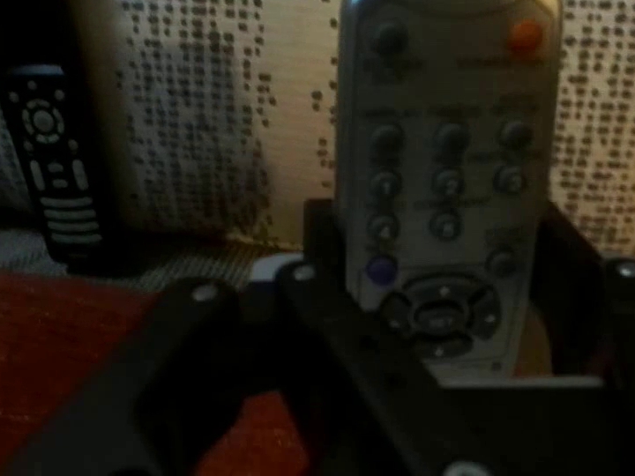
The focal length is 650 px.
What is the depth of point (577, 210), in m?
0.38
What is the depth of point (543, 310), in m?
0.15
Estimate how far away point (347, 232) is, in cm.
14.6
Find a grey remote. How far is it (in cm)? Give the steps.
Position in the image: (448, 63)
Edges: (337, 169), (547, 177)
Size in pixels = √((547 − 337)² + (177 − 169)²) = 210 px
Actual size ≈ 4.8 cm
Depth = focal length × actual size / size in pixels = 650 × 4.8 / 210 = 14.9 cm
